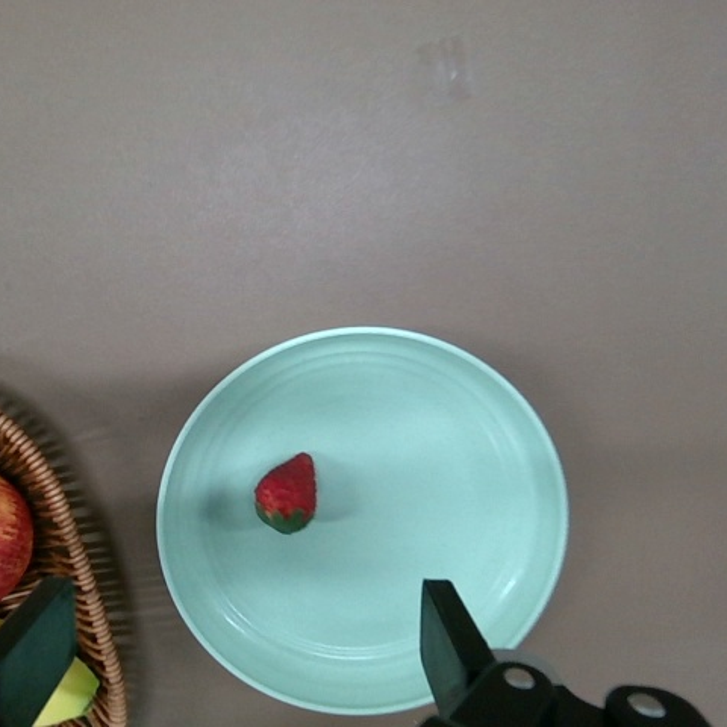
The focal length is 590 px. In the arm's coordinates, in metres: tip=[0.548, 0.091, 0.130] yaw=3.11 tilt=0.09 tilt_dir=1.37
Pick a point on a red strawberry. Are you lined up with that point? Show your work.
Red strawberry: pixel (287, 491)
Spot straight below the gripper: (270, 446)
Error right in the image ~ 0.008 m
Error up in the image ~ -0.012 m
Image right, in the arm's axes = (cos(yaw), sin(yaw)) = (cos(3.11), sin(3.11)) = (-1.000, 0.032)
Image up, in the arm's axes = (-sin(yaw), cos(yaw)) = (-0.032, -1.000)
Move = error right * image right + error up * image up = 0.008 * (-1.000, 0.032) + (-0.012) * (-0.032, -1.000) = (-0.008, 0.012) m
Target = tip + move = (0.548, 0.091) + (-0.008, 0.012) = (0.540, 0.103) m
Length of the move = sqrt((-0.008)**2 + 0.012**2) = 0.014 m
Lined up (within 0.02 m)? 0.014 < 0.02, so yes
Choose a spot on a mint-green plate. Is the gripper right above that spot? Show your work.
Mint-green plate: pixel (441, 480)
Spot straight below the gripper: (270, 446)
Error right in the image ~ 0.087 m
Error up in the image ~ -0.019 m
Image right, in the arm's axes = (cos(yaw), sin(yaw)) = (cos(3.11), sin(3.11)) = (-1.000, 0.032)
Image up, in the arm's axes = (-sin(yaw), cos(yaw)) = (-0.032, -1.000)
Move = error right * image right + error up * image up = 0.087 * (-1.000, 0.032) + (-0.019) * (-0.032, -1.000) = (-0.086, 0.022) m
Target = tip + move = (0.548, 0.091) + (-0.086, 0.022) = (0.462, 0.113) m
Length of the move = sqrt((-0.086)**2 + 0.022**2) = 0.089 m
Lined up (within 0.02 m)? 0.089 >= 0.02, so no
